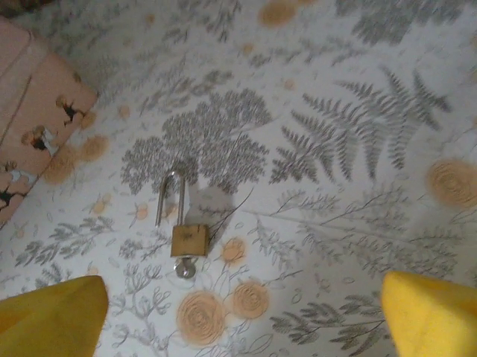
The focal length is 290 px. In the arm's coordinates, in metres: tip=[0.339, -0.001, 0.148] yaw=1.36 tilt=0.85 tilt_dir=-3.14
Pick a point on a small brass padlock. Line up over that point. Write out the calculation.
Small brass padlock: pixel (190, 238)
Spot straight below the gripper: (285, 292)
Gap right in the image ≈ -0.071 m
Gap up in the image ≈ 0.042 m
Image right, in the arm's axes = (cos(yaw), sin(yaw)) = (cos(1.36), sin(1.36)) = (0.209, 0.978)
Image up, in the arm's axes = (-sin(yaw), cos(yaw)) = (-0.978, 0.209)
Move = gap right × image right + gap up × image up = -0.071 × (0.209, 0.978) + 0.042 × (-0.978, 0.209) = (-0.056, -0.061) m
Goal = tip + move = (0.339, -0.001) + (-0.056, -0.061) = (0.283, -0.062) m
Distance to move = √((-0.056)² + (-0.061)²) = 0.083 m
Lined up to begin with (within 0.02 m)? 0.083 ≥ 0.02, so no
